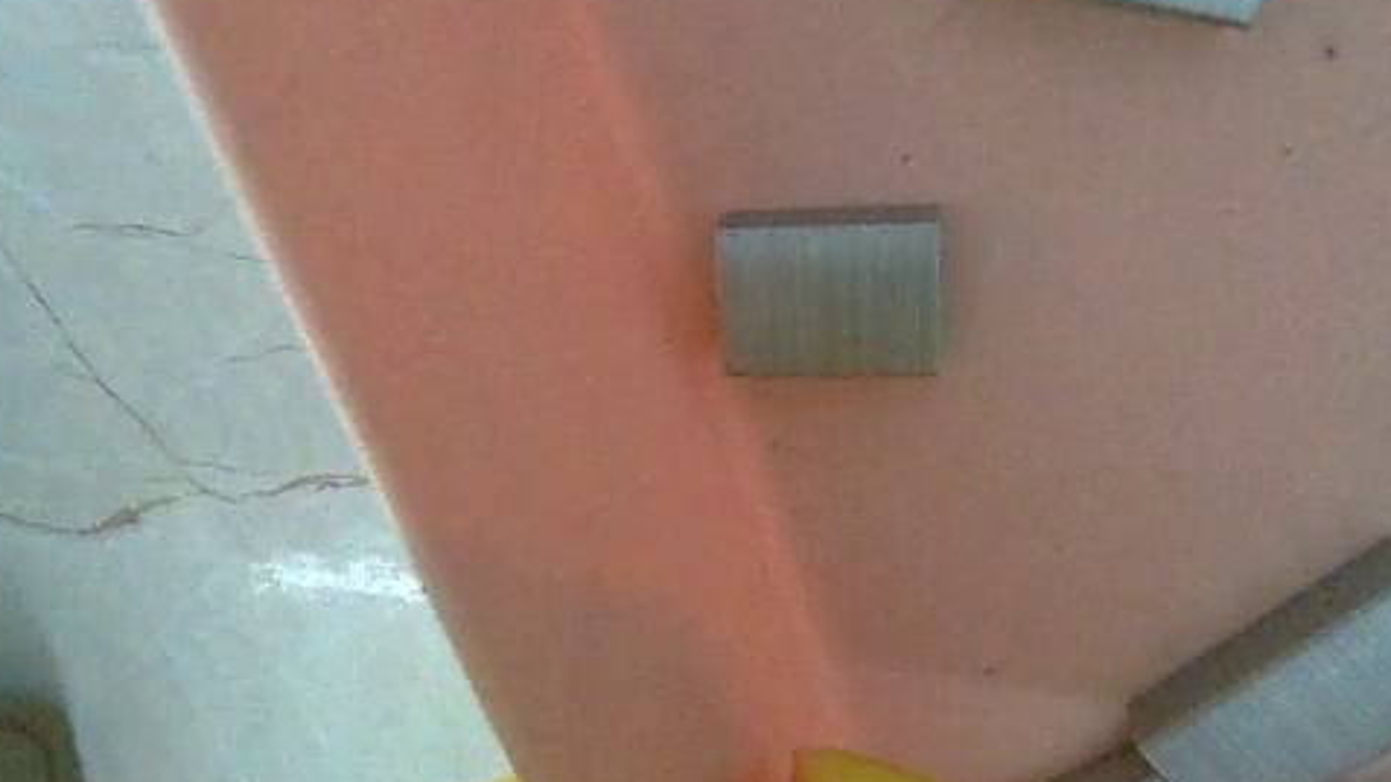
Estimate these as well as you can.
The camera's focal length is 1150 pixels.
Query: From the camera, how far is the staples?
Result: Roughly 4 inches from the viewpoint.
